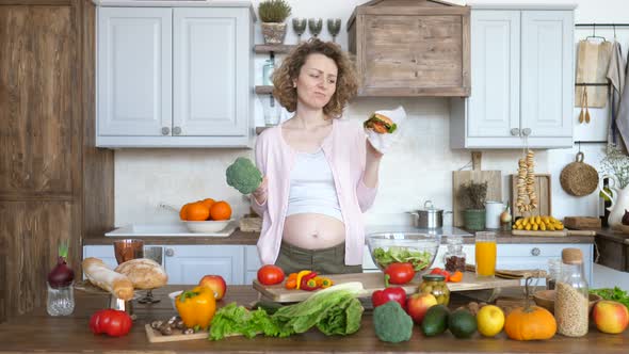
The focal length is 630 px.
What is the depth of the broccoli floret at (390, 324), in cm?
148.1
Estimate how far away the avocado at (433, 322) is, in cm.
154.7
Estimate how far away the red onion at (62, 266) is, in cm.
181.6
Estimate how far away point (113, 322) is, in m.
1.567
